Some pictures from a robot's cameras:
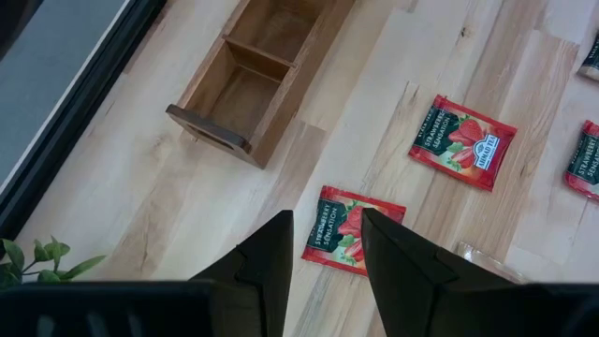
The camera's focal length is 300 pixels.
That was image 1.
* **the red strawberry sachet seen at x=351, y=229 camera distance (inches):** 10.1
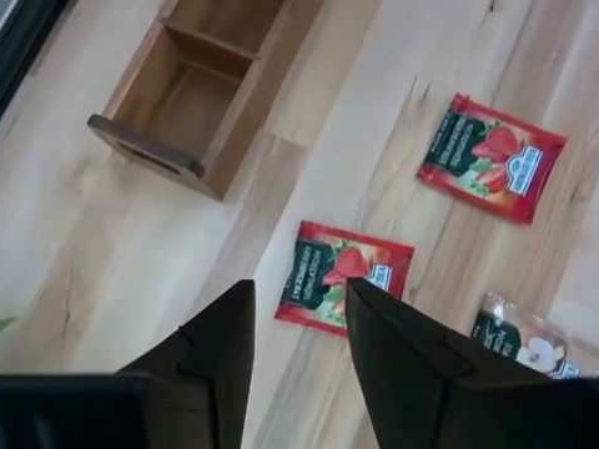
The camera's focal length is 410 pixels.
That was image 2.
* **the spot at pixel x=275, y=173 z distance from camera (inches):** 10.9
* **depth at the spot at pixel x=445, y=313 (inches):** 10.2
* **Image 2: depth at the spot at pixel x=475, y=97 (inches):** 11.2
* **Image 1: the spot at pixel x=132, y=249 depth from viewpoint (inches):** 10.7
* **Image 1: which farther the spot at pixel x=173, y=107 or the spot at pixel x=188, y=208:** spot at pixel x=188, y=208
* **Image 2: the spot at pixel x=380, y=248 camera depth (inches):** 10.4
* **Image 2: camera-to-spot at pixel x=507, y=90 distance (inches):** 11.2
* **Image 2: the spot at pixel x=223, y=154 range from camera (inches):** 9.3
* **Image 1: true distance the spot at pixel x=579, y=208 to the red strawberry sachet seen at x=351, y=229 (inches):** 7.5
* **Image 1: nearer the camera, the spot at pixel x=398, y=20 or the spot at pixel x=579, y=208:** spot at pixel x=579, y=208
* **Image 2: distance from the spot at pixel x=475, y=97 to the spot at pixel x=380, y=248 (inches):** 4.9
